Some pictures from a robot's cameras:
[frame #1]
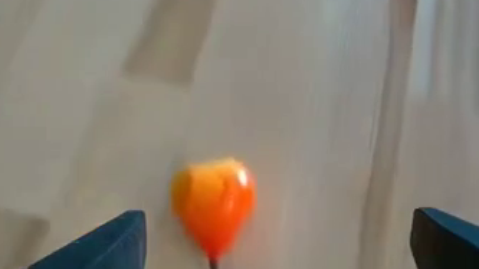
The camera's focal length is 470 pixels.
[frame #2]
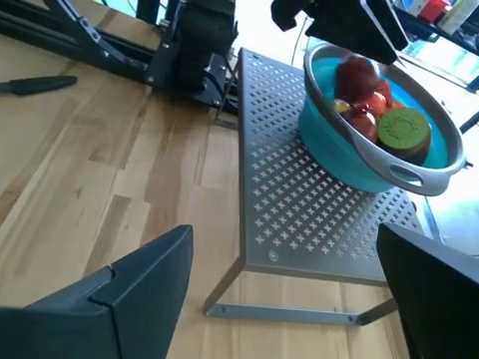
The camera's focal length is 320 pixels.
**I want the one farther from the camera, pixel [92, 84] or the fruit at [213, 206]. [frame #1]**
Pixel [92, 84].

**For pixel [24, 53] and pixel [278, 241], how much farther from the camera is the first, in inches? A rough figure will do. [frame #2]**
Roughly 8 in.

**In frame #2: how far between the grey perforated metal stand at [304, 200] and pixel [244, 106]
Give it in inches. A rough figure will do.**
Roughly 5 in.

